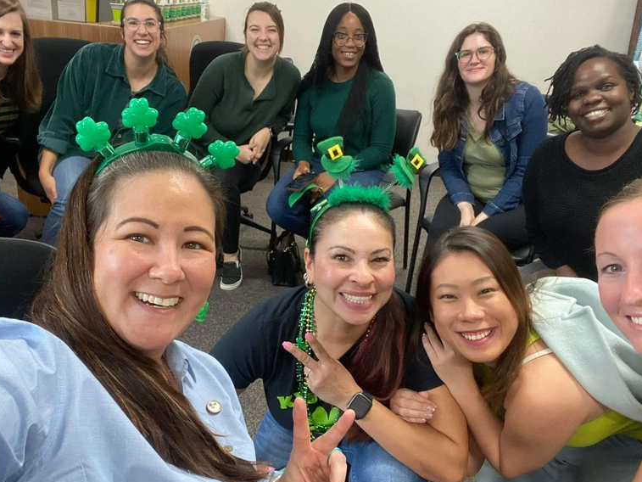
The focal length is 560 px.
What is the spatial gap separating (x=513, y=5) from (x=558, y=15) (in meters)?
0.33

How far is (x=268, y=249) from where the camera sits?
314cm

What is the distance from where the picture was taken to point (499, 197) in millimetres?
2490

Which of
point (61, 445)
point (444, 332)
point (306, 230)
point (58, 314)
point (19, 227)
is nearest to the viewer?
point (61, 445)

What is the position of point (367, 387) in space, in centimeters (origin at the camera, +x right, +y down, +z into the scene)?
(12, 37, 142)

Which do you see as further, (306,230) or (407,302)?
(306,230)

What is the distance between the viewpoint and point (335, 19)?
269 cm

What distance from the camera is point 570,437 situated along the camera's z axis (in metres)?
1.25

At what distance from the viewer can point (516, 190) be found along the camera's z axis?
248 centimetres

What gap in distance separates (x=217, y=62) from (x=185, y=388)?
2.32 metres

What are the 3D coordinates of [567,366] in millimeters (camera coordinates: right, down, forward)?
(527, 268, 1231)

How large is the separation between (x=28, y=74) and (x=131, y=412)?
7.82 ft

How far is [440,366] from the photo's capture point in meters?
1.32

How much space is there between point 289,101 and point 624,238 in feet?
7.43

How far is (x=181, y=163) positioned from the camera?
905 mm

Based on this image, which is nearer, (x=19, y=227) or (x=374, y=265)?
(x=374, y=265)

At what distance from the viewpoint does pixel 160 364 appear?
0.88 m

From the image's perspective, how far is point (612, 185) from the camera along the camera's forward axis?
1.89 m

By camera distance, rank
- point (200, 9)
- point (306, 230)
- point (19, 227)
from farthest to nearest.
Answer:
point (200, 9) > point (306, 230) > point (19, 227)

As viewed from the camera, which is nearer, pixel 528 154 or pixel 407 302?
pixel 407 302

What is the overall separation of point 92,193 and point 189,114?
1.05 ft

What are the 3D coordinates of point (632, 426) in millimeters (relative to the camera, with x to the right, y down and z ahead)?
(722, 431, 1341)

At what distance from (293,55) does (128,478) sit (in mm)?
4441
